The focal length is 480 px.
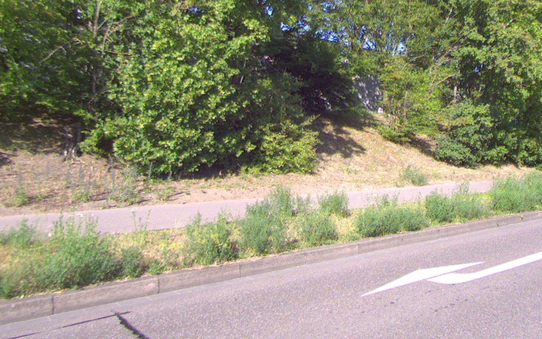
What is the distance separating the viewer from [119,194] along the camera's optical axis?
9317 mm

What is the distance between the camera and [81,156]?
424 inches

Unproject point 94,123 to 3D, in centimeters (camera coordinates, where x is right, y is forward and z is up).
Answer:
(-394, 1109, 100)

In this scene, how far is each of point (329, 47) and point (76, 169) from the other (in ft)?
34.1

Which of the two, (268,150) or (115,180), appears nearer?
(115,180)

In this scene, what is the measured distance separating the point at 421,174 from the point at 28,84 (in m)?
10.9

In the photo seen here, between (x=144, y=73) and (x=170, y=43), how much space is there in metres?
0.80

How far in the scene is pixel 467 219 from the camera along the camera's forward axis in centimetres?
886

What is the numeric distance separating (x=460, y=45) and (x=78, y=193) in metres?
14.7

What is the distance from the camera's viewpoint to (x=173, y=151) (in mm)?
10678

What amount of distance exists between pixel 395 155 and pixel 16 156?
11622 millimetres

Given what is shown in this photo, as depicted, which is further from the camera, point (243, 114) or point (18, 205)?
point (243, 114)

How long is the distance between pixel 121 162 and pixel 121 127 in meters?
0.91

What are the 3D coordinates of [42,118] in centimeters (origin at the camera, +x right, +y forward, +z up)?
(-543, 1187, 119)

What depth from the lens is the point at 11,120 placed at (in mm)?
11379

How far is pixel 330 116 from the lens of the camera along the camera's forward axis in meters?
18.6

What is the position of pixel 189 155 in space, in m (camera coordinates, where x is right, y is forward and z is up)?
(-1.77, 10.74, 0.30)

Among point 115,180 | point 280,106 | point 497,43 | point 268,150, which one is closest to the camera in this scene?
point 115,180

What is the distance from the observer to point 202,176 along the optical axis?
1141 centimetres

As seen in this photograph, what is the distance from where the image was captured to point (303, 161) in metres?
13.4

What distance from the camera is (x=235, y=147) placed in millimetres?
11723

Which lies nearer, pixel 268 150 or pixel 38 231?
pixel 38 231

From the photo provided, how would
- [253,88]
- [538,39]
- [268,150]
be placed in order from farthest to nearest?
[538,39], [268,150], [253,88]
